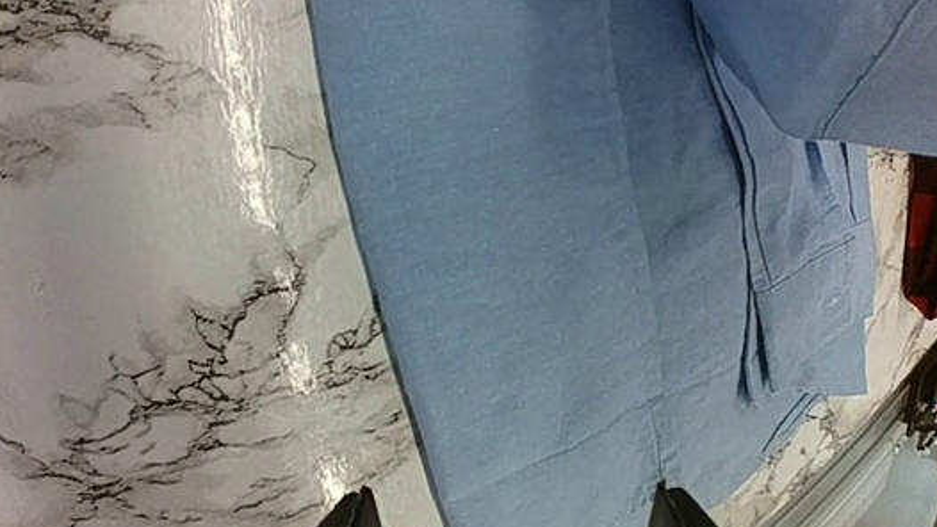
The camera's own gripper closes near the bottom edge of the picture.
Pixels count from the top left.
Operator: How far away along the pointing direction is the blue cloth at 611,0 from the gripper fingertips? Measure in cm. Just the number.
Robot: 12.9
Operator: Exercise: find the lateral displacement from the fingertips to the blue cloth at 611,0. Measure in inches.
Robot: right 1.2
